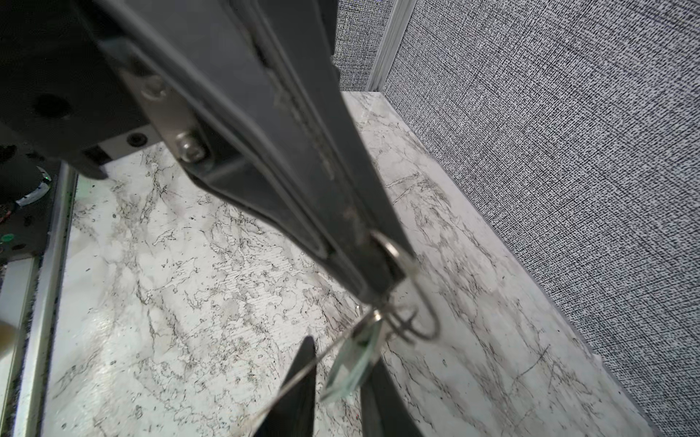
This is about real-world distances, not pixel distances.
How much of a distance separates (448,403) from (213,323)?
1.039ft

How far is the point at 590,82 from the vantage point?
406mm

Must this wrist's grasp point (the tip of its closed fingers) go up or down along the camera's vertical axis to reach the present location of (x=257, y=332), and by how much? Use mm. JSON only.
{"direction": "down", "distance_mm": 95}

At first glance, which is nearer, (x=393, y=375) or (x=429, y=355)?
(x=393, y=375)

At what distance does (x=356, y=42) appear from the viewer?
709 millimetres

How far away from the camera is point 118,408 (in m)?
0.239

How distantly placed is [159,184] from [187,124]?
0.403 meters

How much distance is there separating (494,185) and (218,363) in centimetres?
61.3

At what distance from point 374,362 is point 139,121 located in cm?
10.0

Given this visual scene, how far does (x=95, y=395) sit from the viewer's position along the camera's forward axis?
240mm

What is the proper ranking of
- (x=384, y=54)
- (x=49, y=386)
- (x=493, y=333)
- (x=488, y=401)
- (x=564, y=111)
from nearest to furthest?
(x=49, y=386) < (x=488, y=401) < (x=493, y=333) < (x=564, y=111) < (x=384, y=54)

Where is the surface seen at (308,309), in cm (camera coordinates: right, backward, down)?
(-4.3, -34.1, 13.0)

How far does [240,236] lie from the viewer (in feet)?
1.239

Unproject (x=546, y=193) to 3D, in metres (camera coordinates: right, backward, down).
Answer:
(0.410, -0.484, -0.030)

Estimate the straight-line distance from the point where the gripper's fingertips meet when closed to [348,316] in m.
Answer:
0.272

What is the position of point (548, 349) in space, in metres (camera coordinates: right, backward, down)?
(0.345, -0.404, 0.217)

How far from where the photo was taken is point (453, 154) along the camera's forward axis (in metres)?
0.641

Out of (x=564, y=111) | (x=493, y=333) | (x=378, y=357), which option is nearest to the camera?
(x=378, y=357)

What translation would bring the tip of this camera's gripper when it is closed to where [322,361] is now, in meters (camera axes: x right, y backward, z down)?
(-0.020, -0.213, 0.129)

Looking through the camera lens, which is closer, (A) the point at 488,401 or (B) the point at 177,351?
(B) the point at 177,351

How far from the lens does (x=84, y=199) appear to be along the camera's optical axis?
0.347 m

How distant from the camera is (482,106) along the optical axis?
561 millimetres

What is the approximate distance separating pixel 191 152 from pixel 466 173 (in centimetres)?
65.9

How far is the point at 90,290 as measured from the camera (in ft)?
0.944

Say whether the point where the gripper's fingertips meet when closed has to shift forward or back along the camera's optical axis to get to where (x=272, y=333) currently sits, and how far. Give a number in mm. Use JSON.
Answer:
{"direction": "forward", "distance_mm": 218}

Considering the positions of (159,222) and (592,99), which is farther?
(592,99)

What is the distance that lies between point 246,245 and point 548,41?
0.623m
